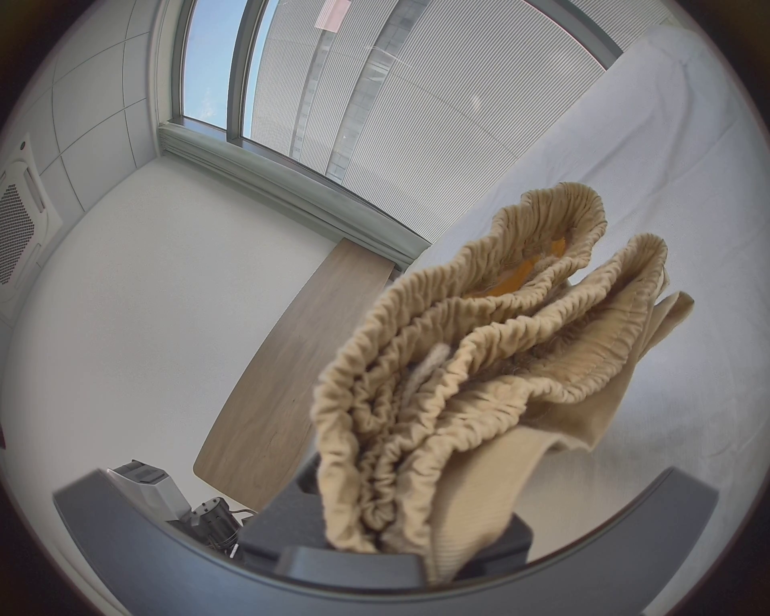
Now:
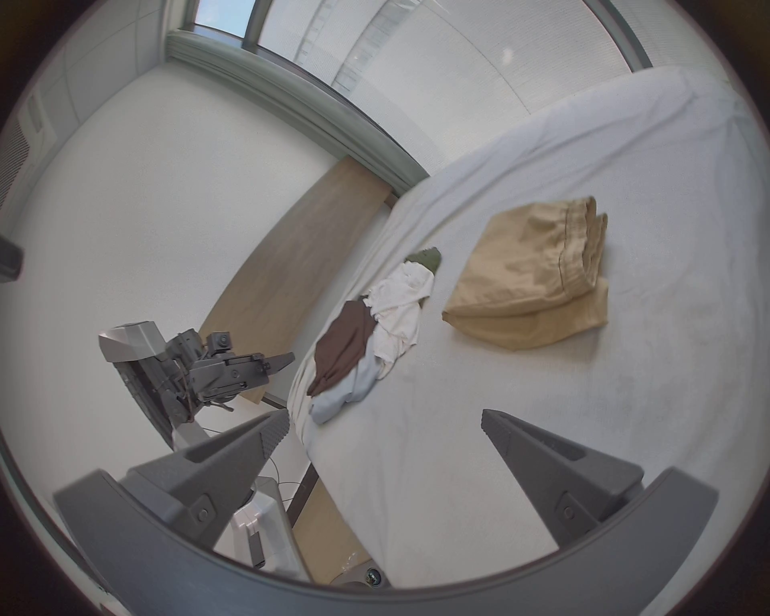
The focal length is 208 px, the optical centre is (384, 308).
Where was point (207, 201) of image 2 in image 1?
[206, 302]
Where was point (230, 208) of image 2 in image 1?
[229, 309]
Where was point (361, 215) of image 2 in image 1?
[366, 300]
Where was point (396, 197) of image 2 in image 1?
[400, 271]
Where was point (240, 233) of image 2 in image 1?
[241, 336]
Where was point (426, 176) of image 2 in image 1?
[428, 245]
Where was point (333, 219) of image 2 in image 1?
[336, 310]
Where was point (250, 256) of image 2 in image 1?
[252, 362]
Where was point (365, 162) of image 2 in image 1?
[362, 243]
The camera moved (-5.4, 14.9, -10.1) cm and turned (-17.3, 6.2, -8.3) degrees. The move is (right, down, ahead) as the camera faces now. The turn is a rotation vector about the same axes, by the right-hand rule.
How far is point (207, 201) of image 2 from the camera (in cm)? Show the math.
In image 1: (206, 302)
Lens distortion: too large to triangulate
Depth by eye ≈ 79.8 cm
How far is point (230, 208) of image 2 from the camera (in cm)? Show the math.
In image 1: (229, 309)
Lens distortion: too large to triangulate
Depth by eye ≈ 86.3 cm
